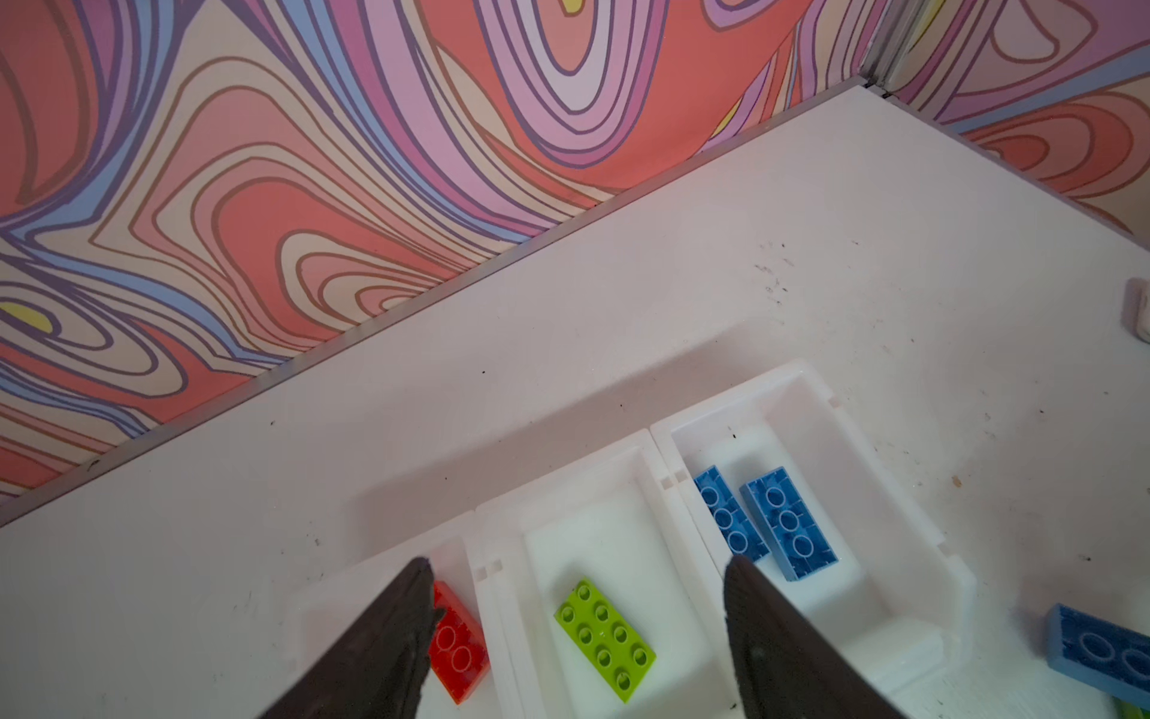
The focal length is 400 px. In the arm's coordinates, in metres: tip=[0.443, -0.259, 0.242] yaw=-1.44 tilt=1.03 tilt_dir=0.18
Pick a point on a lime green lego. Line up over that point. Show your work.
Lime green lego: pixel (596, 627)
Spot straight below the gripper: (601, 611)
Offset right in the image ~ -0.003 m
Offset up in the image ~ -0.009 m
Image right, in the arm's axes = (cos(yaw), sin(yaw)) = (cos(-1.44), sin(-1.44)) = (0.130, -0.991)
Image up, in the arm's axes = (-sin(yaw), cos(yaw)) = (0.991, 0.130)
Move = offset right * image right + offset up * image up = -0.003 * (0.130, -0.991) + (-0.009) * (0.991, 0.130) = (-0.009, 0.002) m
Target = tip + move = (0.443, -0.259) + (-0.009, 0.002) = (0.434, -0.257) m
Distance to move = sqrt((-0.009)**2 + 0.002**2) = 0.009 m
Lined up before moving (within 0.02 m)? 0.009 < 0.02, so yes
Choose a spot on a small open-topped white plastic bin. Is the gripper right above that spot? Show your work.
Small open-topped white plastic bin: pixel (888, 603)
Spot straight below the gripper: (601, 611)
Offset right in the image ~ 0.194 m
Offset up in the image ~ 0.003 m
Image right, in the arm's axes = (cos(yaw), sin(yaw)) = (cos(-1.44), sin(-1.44)) = (0.130, -0.991)
Image up, in the arm's axes = (-sin(yaw), cos(yaw)) = (0.991, 0.130)
Move = offset right * image right + offset up * image up = 0.194 * (0.130, -0.991) + 0.003 * (0.991, 0.130) = (0.028, -0.192) m
Target = tip + move = (0.443, -0.259) + (0.028, -0.192) = (0.471, -0.451) m
Distance to move = sqrt(0.028**2 + (-0.192)**2) = 0.194 m
Lined up (within 0.02 m)? 0.194 >= 0.02, so no
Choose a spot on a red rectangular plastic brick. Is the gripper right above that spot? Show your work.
Red rectangular plastic brick: pixel (461, 662)
Spot straight below the gripper: (601, 611)
Offset right in the image ~ -0.092 m
Offset up in the image ~ -0.025 m
Image right, in the arm's axes = (cos(yaw), sin(yaw)) = (cos(-1.44), sin(-1.44)) = (0.130, -0.991)
Image up, in the arm's axes = (-sin(yaw), cos(yaw)) = (0.991, 0.130)
Move = offset right * image right + offset up * image up = -0.092 * (0.130, -0.991) + (-0.025) * (0.991, 0.130) = (-0.037, 0.088) m
Target = tip + move = (0.443, -0.259) + (-0.037, 0.088) = (0.406, -0.171) m
Distance to move = sqrt((-0.037)**2 + 0.088**2) = 0.095 m
Lined up (within 0.02 m)? 0.095 >= 0.02, so no
